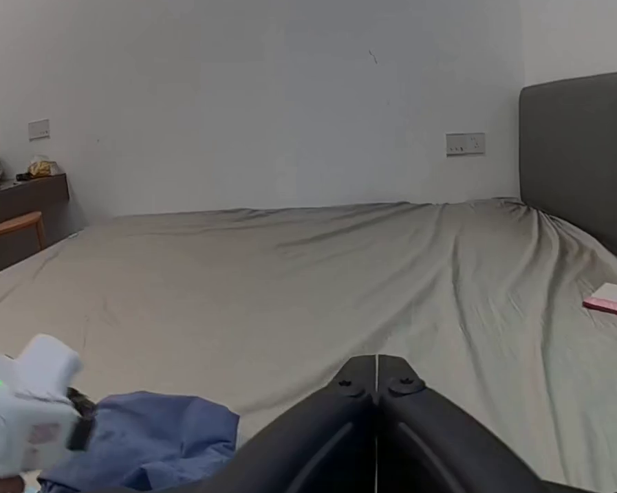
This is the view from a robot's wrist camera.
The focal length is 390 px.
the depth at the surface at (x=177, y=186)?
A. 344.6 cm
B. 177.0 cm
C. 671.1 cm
B
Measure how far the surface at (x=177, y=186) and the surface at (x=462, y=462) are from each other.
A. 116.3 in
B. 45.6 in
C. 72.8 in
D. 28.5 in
C
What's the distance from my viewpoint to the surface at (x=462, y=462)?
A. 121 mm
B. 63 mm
B
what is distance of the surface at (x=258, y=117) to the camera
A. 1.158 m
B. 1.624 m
B
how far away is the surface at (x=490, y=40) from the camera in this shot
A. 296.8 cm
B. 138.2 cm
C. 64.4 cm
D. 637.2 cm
B
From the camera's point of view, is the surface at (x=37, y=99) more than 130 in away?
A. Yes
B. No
B
